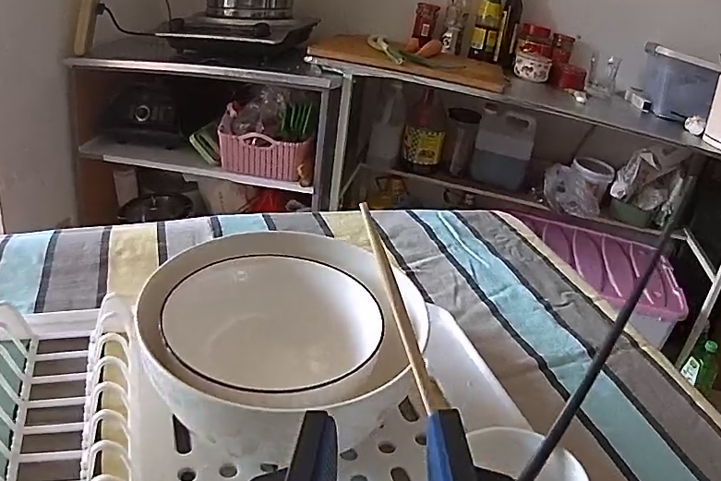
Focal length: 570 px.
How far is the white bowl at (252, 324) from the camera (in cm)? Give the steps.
Actual span ~ 11.8 cm
Opposite edges: (161, 324), (384, 324)
Apparent span = 384 - 161 = 223 px
Distance from the camera = focal length * actual span / apparent span = 570 * 11.8 / 223 = 30.2 cm
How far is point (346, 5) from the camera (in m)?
1.515
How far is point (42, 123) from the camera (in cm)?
120.0
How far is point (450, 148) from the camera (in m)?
1.562
